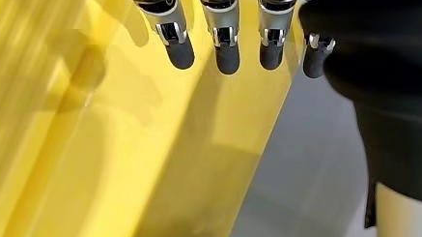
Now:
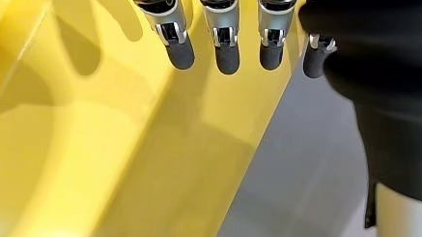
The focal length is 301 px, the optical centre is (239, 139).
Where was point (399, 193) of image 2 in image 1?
on the gripper
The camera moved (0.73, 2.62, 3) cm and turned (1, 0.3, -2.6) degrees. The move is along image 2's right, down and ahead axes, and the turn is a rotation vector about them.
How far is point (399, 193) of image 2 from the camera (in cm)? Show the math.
In image 1: it moves with the camera, so can't triangulate
Depth ≈ 6.1 cm
